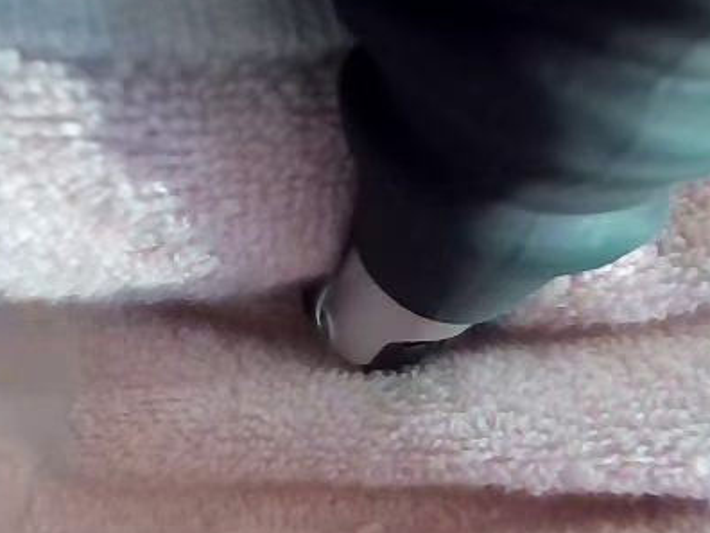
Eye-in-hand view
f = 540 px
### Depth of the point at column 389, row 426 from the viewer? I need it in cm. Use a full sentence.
In this image, the depth of the point at column 389, row 426 is roughly 8.5 centimeters.

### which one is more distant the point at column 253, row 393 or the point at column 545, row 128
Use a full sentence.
Of the point at column 253, row 393 and the point at column 545, row 128, the more distant from the viewpoint is the point at column 253, row 393.

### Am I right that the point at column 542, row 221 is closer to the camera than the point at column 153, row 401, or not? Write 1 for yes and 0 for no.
1

